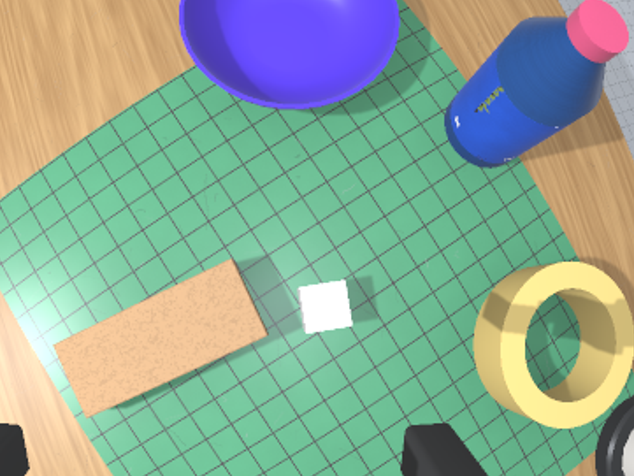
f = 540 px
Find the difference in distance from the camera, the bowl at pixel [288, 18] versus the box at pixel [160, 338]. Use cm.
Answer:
6.6 cm.
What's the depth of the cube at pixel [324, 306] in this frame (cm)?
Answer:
33.7 cm.
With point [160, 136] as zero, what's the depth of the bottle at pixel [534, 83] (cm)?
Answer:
-10.5 cm.
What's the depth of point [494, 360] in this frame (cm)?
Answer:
33.5 cm.
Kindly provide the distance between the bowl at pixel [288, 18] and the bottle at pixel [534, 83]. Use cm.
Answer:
20.0 cm.
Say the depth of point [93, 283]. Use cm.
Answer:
35.4 cm.
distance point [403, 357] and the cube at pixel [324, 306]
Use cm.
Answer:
7.5 cm.
